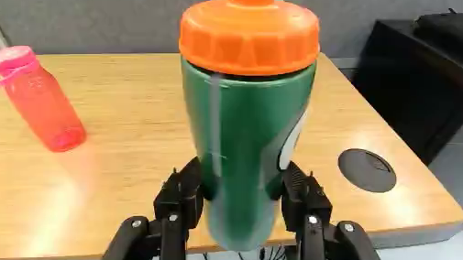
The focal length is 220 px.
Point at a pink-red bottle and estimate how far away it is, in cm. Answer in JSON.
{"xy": [33, 90], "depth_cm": 30.3}
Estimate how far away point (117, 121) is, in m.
0.441
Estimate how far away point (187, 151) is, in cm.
38.7
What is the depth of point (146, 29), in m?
0.681
